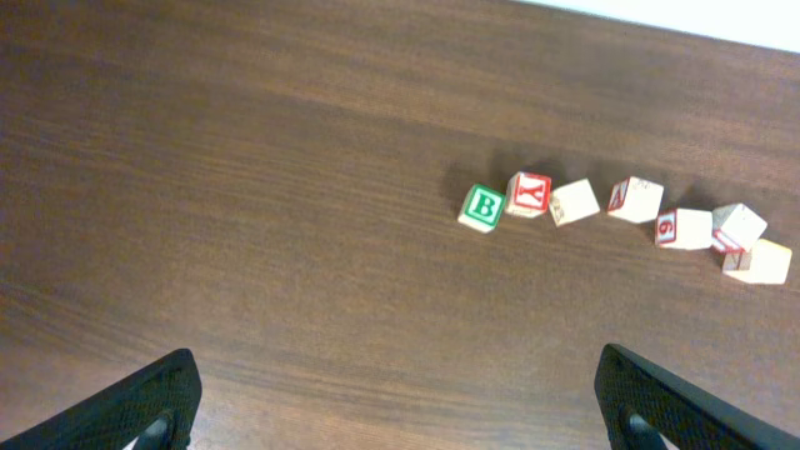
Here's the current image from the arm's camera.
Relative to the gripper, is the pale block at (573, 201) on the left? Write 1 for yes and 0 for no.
0
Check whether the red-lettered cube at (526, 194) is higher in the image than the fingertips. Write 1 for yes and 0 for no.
1.
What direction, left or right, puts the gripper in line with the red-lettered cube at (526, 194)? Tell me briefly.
My answer: right.
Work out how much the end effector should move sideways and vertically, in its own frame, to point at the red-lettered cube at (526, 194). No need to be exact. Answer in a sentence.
Aligning the claw with the red-lettered cube at (526, 194) in gripper coordinates takes 11 centimetres right and 6 centimetres down.
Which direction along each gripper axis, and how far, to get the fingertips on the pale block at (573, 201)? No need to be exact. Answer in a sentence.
Using the gripper's own axes, the move from the fingertips to the pale block at (573, 201) is 15 centimetres right, 6 centimetres down and 25 centimetres forward.
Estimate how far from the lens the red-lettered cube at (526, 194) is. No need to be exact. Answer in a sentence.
The red-lettered cube at (526, 194) sits about 35 centimetres away.
